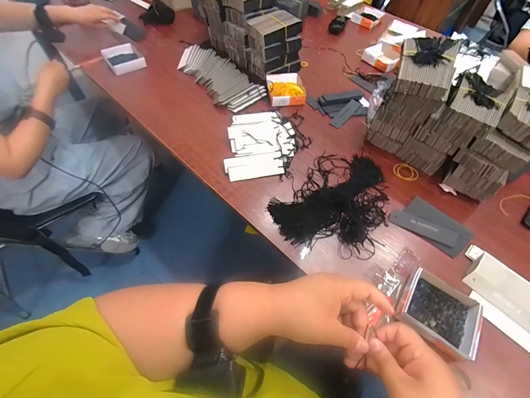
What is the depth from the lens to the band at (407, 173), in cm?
65.5
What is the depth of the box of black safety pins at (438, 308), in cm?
45.0
